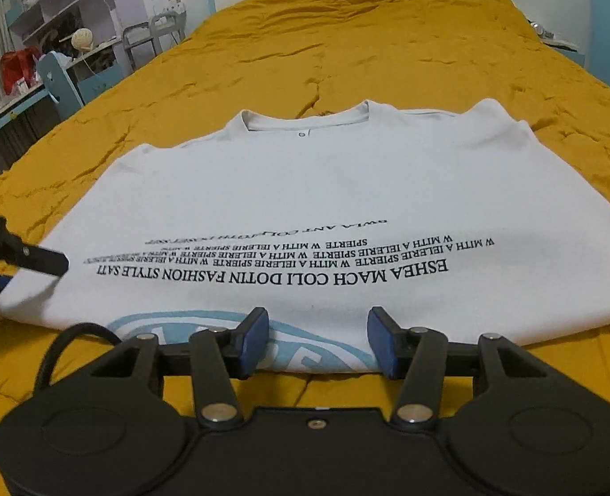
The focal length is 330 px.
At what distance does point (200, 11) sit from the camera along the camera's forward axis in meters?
1.499

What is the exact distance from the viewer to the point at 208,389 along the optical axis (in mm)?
67

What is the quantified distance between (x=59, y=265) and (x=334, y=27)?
1260 mm

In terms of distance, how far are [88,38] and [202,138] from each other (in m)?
1.762

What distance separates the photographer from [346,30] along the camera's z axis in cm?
101.8

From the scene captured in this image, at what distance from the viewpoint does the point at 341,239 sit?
0.600 feet

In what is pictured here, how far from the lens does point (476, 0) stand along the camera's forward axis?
1011mm

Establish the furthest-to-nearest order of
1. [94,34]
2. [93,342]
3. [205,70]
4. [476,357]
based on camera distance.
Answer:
[94,34] → [205,70] → [93,342] → [476,357]

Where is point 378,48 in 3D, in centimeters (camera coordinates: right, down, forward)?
(17.7, -49.2, 69.3)

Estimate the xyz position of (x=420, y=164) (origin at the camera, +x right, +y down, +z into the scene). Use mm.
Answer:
(97, -70, 260)

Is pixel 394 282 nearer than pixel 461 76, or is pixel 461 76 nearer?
pixel 394 282

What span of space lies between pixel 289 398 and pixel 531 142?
0.291m

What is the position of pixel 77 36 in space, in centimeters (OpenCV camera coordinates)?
(-129.1, -116.4, 121.7)

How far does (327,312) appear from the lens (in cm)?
16.3

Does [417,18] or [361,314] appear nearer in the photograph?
[361,314]

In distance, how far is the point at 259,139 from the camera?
1.137ft

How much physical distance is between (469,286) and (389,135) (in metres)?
0.206

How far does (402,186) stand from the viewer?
0.239 m

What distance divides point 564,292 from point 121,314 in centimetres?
23.6

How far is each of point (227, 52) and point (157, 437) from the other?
1235 mm

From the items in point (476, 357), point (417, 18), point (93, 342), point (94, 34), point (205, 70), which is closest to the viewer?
point (476, 357)

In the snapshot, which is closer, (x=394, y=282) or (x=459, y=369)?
(x=459, y=369)

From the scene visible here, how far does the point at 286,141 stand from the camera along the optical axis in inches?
13.08
